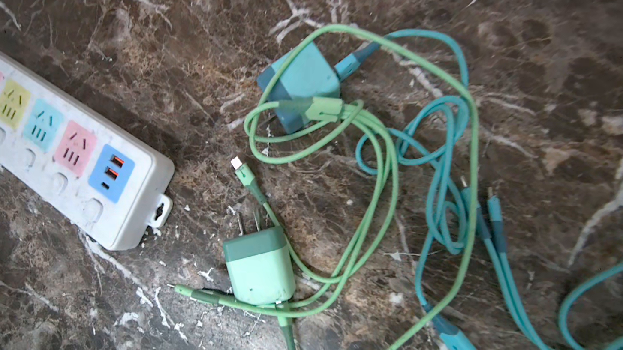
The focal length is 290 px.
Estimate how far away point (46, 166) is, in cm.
23.9
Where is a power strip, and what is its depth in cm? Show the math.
Location: (37, 131)
Edge pixels: (15, 174), (66, 94)
Span in the image = sqrt((66 - 15)**2 + (174 - 94)**2) = 95 px
Actual span ~ 7.9 cm
Depth = focal length * actual span / span in the image = 290 * 7.9 / 95 = 24.1 cm
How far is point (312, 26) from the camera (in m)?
0.22
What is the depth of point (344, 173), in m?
0.21
